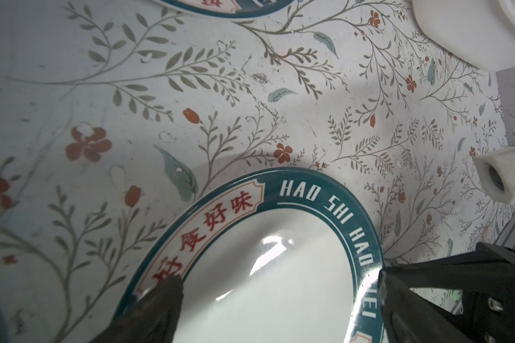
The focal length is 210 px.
gripper lateral delta to the white plastic bin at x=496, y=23 (inches; use signs: + is left) ... -8
the white plastic bin depth along approach from the jaw tips (inches) ... 7
required vertical fingertip shift to the white plastic bin, wrist frame (inches; positive means up) ... +4
